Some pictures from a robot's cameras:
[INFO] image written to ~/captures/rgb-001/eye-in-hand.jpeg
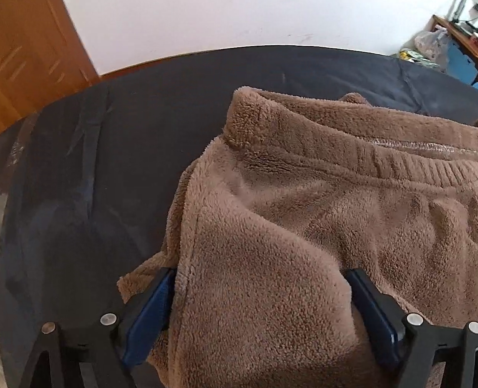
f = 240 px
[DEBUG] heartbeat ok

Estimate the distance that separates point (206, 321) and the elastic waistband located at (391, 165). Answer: A string stretched from point (206, 321) to the elastic waistband located at (391, 165) would measure 5.6 inches.
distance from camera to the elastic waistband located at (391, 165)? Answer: Relative to the camera, the elastic waistband located at (391, 165) sits at a depth of 5.2 inches.
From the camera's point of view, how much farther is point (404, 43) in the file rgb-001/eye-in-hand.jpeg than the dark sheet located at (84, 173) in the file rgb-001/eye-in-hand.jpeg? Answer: Relative to the camera, point (404, 43) in the file rgb-001/eye-in-hand.jpeg is deeper than the dark sheet located at (84, 173) in the file rgb-001/eye-in-hand.jpeg by 31.2 inches.
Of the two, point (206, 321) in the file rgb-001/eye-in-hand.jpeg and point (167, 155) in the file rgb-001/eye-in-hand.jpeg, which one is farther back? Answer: Of the two, point (206, 321) in the file rgb-001/eye-in-hand.jpeg and point (167, 155) in the file rgb-001/eye-in-hand.jpeg, the farther is point (167, 155) in the file rgb-001/eye-in-hand.jpeg.
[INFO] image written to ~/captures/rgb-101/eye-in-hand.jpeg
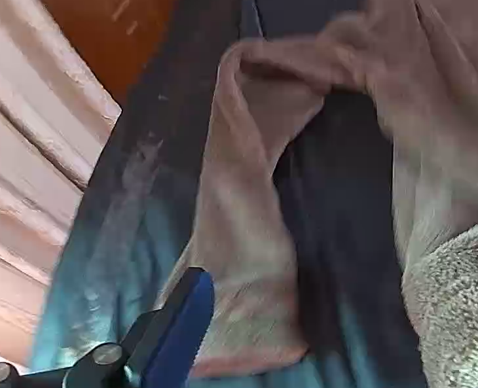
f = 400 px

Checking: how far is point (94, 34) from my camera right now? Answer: In this image, the depth of point (94, 34) is roughly 44.7 inches.
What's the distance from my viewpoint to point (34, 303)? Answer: From the viewpoint of this photo, point (34, 303) is 32.1 inches away.
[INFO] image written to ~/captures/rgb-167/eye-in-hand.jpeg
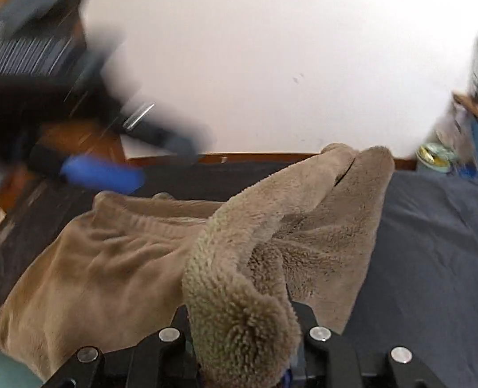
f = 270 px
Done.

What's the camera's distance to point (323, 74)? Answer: From the lens, point (323, 74) is about 46.6 inches away.
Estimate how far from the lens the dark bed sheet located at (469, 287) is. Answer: Looking through the camera, the dark bed sheet located at (469, 287) is about 7.7 inches away.
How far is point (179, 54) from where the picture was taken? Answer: Point (179, 54) is at a depth of 47.2 inches.
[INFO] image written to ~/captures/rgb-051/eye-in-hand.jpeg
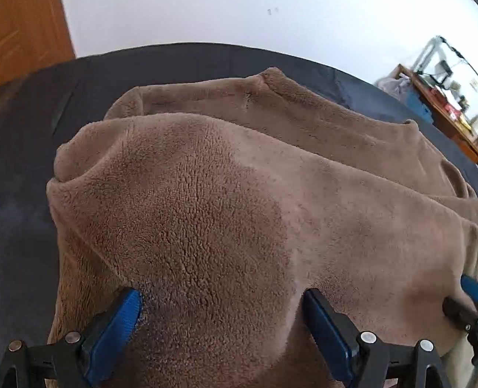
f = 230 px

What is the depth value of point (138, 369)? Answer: Seen from the camera, point (138, 369) lies at a depth of 2.8 inches.
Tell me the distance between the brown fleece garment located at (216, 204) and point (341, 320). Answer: The distance from the brown fleece garment located at (216, 204) to point (341, 320) is 3.0 inches.
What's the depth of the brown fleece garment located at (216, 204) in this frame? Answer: The brown fleece garment located at (216, 204) has a depth from the camera of 4.0 inches.
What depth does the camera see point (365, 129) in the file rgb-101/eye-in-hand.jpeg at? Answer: The camera sees point (365, 129) in the file rgb-101/eye-in-hand.jpeg at a depth of 13.2 inches.
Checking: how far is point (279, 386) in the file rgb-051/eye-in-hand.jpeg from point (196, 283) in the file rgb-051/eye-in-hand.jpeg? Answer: The straight-line distance between point (279, 386) in the file rgb-051/eye-in-hand.jpeg and point (196, 283) in the file rgb-051/eye-in-hand.jpeg is 2.6 inches.
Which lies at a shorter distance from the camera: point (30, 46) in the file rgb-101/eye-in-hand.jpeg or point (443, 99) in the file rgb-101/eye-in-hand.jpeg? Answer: Between point (443, 99) in the file rgb-101/eye-in-hand.jpeg and point (30, 46) in the file rgb-101/eye-in-hand.jpeg, the nearer to the camera turns out to be point (443, 99) in the file rgb-101/eye-in-hand.jpeg.
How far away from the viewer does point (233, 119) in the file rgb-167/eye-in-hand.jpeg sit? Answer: The camera depth at point (233, 119) in the file rgb-167/eye-in-hand.jpeg is 55.0 inches.
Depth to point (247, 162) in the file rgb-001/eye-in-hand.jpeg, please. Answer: Along the camera's viewing axis, point (247, 162) in the file rgb-001/eye-in-hand.jpeg is 5.8 inches out.
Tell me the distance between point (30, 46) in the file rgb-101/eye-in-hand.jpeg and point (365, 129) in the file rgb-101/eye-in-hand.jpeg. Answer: The actual distance between point (30, 46) in the file rgb-101/eye-in-hand.jpeg and point (365, 129) in the file rgb-101/eye-in-hand.jpeg is close to 34.0 inches.
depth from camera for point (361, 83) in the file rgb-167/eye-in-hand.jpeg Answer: Point (361, 83) in the file rgb-167/eye-in-hand.jpeg appears at a camera distance of 46.3 inches.
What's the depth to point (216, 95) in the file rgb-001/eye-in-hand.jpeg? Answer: From where the picture was taken, point (216, 95) in the file rgb-001/eye-in-hand.jpeg is about 9.1 inches away.
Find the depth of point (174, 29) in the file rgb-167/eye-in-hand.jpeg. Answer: Point (174, 29) in the file rgb-167/eye-in-hand.jpeg is at a depth of 44.1 inches.
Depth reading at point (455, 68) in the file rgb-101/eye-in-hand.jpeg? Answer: The range from the camera to point (455, 68) in the file rgb-101/eye-in-hand.jpeg is 12.6 inches.
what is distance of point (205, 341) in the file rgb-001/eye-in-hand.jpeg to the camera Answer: The distance between the camera and point (205, 341) in the file rgb-001/eye-in-hand.jpeg comes out to 3.1 inches.
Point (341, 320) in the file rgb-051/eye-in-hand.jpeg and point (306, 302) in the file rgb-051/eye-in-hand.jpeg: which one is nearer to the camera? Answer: Between point (306, 302) in the file rgb-051/eye-in-hand.jpeg and point (341, 320) in the file rgb-051/eye-in-hand.jpeg, the nearer to the camera turns out to be point (341, 320) in the file rgb-051/eye-in-hand.jpeg.
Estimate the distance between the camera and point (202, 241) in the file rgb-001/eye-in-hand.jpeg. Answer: The distance from the camera to point (202, 241) in the file rgb-001/eye-in-hand.jpeg is 4.1 inches.
